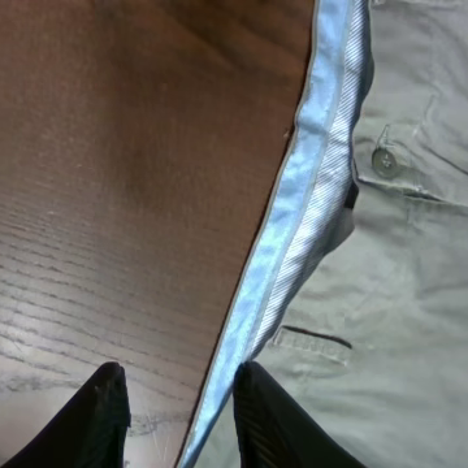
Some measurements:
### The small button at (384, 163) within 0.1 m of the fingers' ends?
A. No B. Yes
A.

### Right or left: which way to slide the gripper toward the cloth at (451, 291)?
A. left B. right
B.

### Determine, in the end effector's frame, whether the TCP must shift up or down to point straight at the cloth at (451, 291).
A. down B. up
A.

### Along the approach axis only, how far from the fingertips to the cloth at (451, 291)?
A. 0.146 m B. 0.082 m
A.

